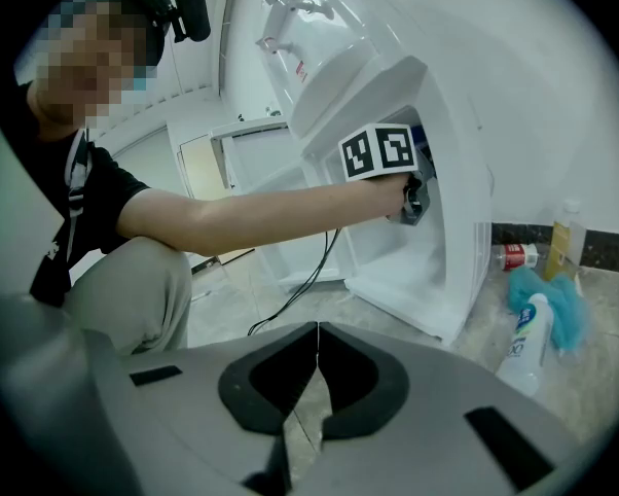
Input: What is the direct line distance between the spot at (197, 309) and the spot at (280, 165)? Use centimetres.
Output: 91.7 cm
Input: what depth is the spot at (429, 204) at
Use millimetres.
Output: 218 mm
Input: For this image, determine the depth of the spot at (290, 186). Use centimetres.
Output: 42.0 cm
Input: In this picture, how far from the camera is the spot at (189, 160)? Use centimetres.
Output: 161.5 cm
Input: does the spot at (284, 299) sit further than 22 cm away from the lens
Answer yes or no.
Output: Yes
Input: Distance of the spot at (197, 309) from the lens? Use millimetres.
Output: 753 mm
